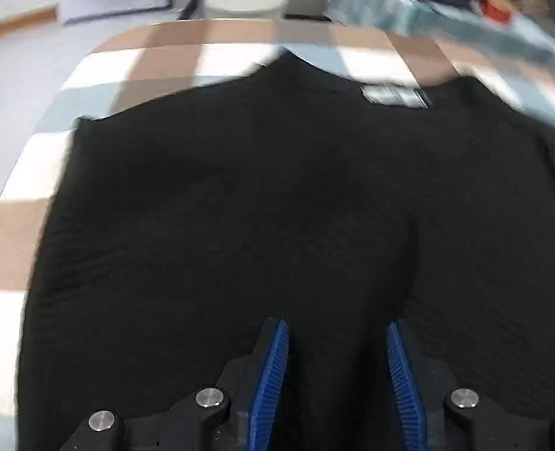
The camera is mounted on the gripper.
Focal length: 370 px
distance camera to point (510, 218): 20.2 cm
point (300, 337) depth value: 14.4 cm
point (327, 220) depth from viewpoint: 18.3 cm
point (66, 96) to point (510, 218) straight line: 33.9 cm
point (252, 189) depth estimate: 19.5 cm
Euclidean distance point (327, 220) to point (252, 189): 4.3 cm
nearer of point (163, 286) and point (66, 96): point (163, 286)
